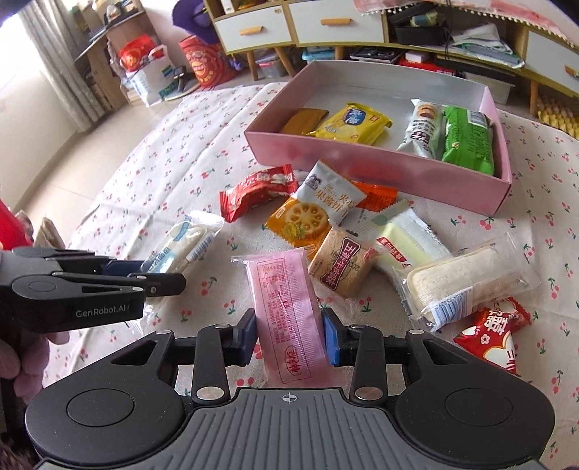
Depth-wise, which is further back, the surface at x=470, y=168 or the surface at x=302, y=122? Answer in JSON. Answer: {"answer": "surface at x=302, y=122"}
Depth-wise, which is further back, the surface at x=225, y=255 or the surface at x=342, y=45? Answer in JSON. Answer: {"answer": "surface at x=342, y=45"}
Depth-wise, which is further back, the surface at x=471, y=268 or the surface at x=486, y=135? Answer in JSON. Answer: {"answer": "surface at x=486, y=135"}
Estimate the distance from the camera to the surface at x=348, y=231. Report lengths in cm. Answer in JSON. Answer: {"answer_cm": 19.8}
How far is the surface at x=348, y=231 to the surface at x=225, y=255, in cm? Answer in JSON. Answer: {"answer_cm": 10.6}
